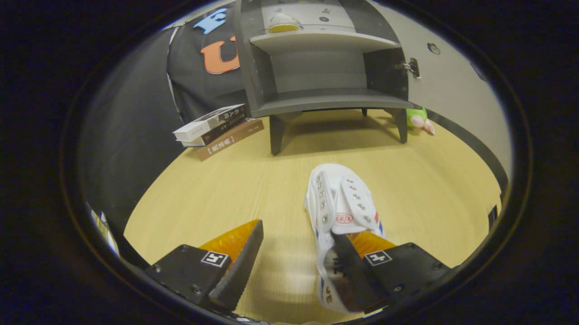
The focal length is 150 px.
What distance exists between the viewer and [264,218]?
18.2 cm

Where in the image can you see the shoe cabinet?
[316, 67]

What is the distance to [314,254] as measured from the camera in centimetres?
12.8

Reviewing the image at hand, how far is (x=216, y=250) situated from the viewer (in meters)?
0.073

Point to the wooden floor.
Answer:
(235, 190)

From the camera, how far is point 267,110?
206 mm

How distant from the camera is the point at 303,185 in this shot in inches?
8.99

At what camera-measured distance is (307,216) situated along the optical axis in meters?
0.177
